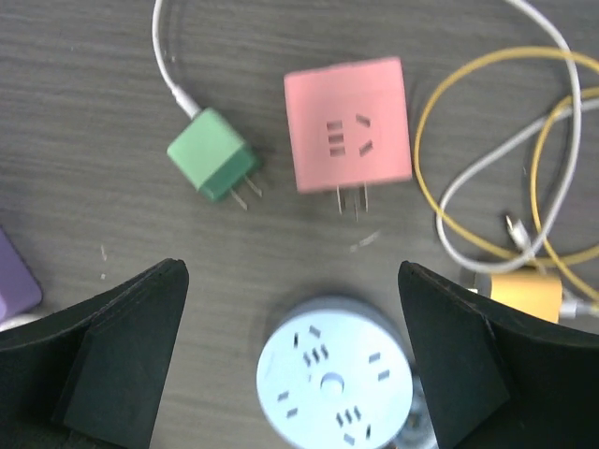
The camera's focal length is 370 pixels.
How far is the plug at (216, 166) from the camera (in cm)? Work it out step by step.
Actual size ≈ 4.2 cm
Endpoints: (194, 188), (244, 140)
Apparent size = √((244 - 194)² + (188 - 140)²) = 69 px
Distance = focal length × actual size / apparent size = 370 × 4.2 / 69 = 22.5 cm
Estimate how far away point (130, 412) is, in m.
0.099
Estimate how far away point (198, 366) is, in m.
0.272
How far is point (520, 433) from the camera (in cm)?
7.4
